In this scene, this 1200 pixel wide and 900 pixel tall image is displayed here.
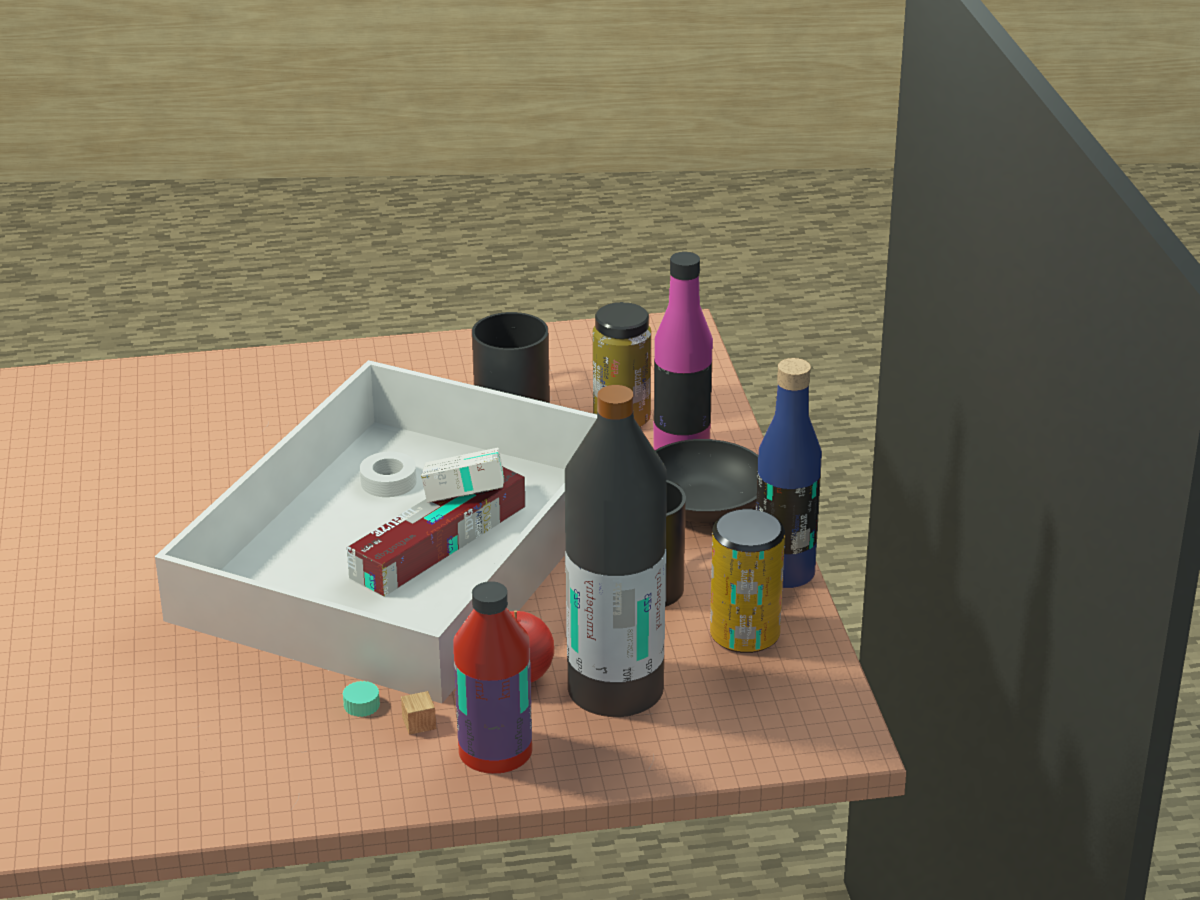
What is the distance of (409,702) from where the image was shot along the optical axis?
202.3cm

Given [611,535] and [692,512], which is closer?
[611,535]

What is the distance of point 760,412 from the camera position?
4305 mm

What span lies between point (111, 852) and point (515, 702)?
14.10 inches

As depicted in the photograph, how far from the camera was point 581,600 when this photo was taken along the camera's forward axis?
198.9cm

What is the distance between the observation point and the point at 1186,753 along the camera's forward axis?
3.462 meters

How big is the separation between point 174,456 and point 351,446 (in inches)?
7.35

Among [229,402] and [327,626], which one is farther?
[229,402]

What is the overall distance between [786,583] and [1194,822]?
1.382m

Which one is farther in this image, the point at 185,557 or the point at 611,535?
the point at 185,557

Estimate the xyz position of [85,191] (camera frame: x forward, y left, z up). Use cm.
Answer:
(512.1, 115.5, 58.0)

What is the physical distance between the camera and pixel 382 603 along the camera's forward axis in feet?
7.171

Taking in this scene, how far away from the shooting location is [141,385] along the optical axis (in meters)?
2.539

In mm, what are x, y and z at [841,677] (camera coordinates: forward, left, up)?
(2091, -221, -208)

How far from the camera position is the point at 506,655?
1918 millimetres

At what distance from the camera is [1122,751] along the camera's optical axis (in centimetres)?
206.6

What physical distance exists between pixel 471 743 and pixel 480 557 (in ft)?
1.041

